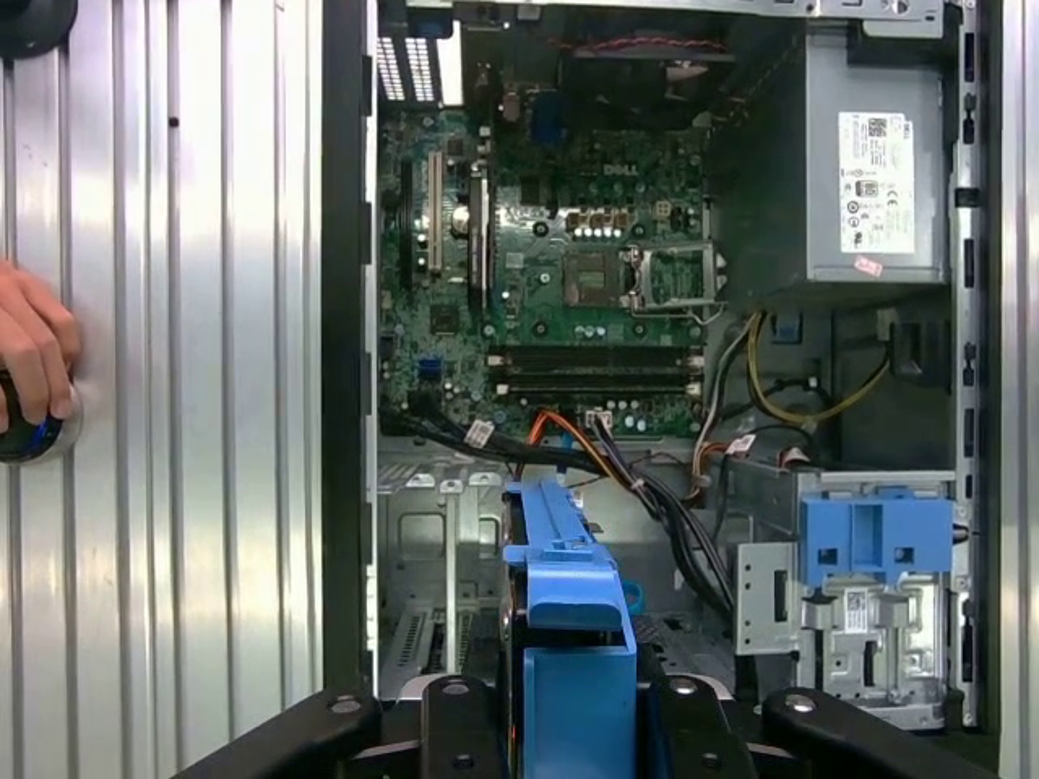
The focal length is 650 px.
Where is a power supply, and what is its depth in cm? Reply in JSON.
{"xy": [877, 156], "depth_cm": 35.2}
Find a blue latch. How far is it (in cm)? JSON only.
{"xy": [874, 536], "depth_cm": 34.5}
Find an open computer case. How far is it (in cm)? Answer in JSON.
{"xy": [349, 325], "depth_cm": 32.0}
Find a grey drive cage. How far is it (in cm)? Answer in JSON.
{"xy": [447, 560], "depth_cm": 48.6}
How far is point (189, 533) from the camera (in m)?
0.486
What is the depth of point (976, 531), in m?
0.346
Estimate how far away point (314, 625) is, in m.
0.495
